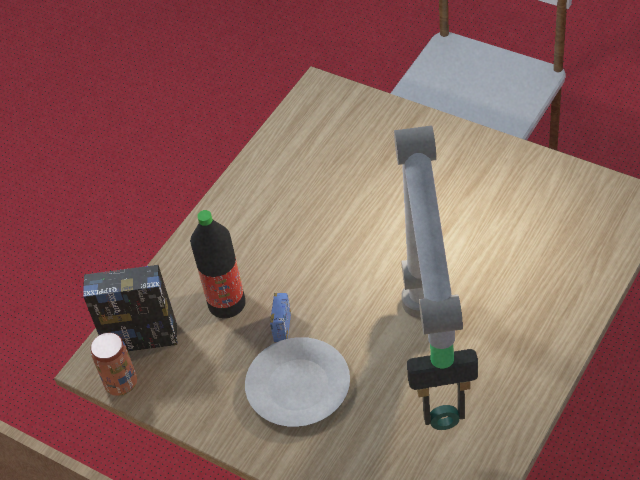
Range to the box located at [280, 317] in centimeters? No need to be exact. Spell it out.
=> Two hundred eighty-two centimetres
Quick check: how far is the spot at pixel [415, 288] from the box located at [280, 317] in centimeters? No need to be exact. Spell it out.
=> Thirty centimetres
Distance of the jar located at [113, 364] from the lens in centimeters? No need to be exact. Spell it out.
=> Two hundred seventy-three centimetres
